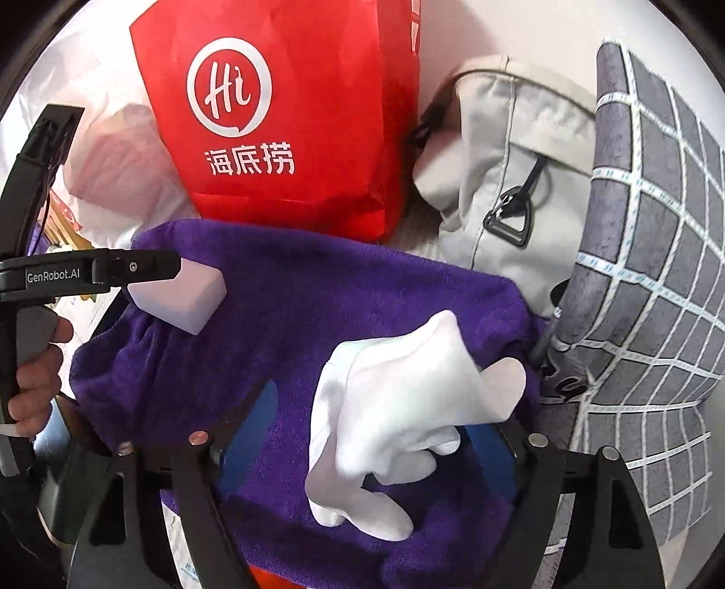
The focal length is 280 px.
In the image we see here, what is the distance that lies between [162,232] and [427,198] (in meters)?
0.261

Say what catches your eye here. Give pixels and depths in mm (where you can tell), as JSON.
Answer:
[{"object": "grey checked cushion", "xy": [656, 249]}, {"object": "grey backpack", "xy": [498, 159], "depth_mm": 150}, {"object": "white sock", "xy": [390, 407], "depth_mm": 84}]

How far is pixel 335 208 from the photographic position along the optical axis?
0.673 ft

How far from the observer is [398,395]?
8.3cm

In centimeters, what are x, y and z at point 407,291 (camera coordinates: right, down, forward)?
(2.8, -1.2, 19.8)

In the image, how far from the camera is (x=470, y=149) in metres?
0.154

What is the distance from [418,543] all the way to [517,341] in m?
0.125

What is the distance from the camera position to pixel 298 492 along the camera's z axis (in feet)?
0.431

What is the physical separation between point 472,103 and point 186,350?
0.269m

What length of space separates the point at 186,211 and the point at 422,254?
281mm

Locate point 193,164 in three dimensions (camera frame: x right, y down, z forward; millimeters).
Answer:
(-168, -138, 202)

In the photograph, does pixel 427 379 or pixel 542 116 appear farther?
pixel 542 116

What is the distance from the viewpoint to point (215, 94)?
137 mm

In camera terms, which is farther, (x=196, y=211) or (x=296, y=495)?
(x=196, y=211)

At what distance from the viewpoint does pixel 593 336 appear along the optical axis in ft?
0.348

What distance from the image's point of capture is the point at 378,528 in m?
0.098

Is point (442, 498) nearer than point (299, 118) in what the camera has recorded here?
Yes

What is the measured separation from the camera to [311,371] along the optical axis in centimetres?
17.8
